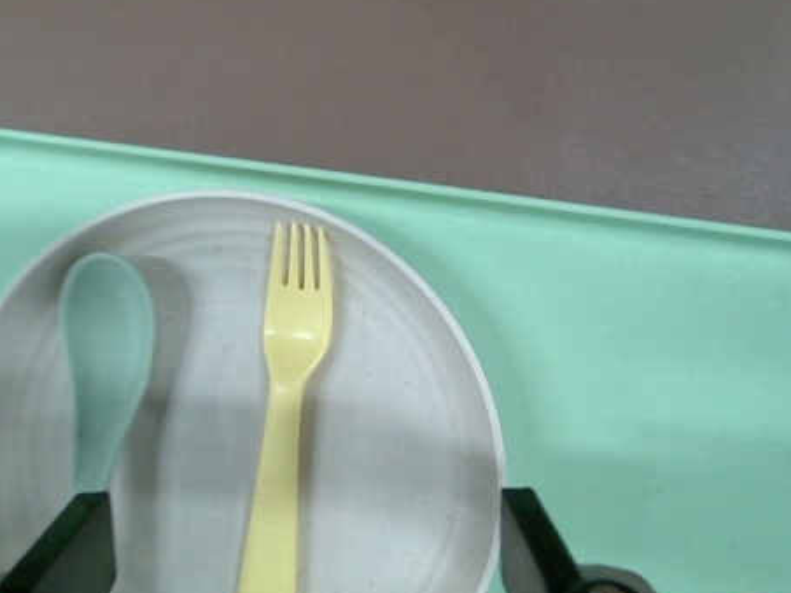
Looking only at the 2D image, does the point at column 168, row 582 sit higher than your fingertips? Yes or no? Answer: No.
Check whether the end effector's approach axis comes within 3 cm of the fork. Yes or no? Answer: Yes
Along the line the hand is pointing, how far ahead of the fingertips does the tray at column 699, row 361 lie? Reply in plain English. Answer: 7.7 cm ahead.
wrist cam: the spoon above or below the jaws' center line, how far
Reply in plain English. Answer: Looks like 1.7 cm up.
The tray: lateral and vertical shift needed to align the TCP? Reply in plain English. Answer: That's 13.5 cm right and 1.4 cm up.
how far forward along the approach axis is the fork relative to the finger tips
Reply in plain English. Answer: Still 8.0 cm.
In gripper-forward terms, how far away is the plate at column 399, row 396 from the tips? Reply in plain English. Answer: Estimated 8.6 cm.
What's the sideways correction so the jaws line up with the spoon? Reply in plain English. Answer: Close to 8.0 cm left.
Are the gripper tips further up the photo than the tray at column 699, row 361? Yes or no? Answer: No.
